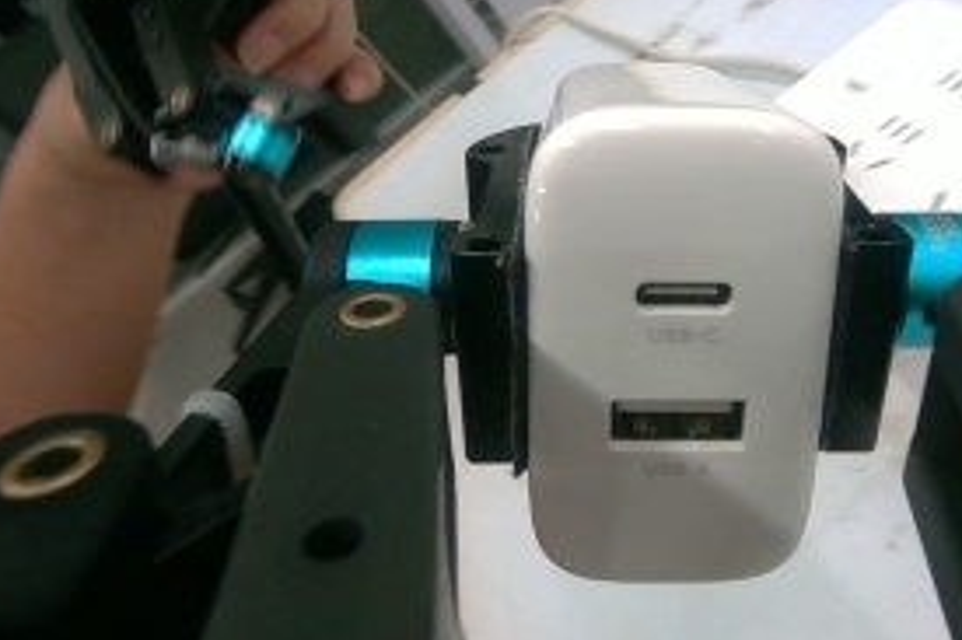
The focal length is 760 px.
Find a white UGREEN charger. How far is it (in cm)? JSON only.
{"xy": [683, 187], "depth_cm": 8.1}
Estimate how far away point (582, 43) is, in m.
0.528
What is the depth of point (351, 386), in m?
0.065
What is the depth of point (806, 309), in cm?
8.5
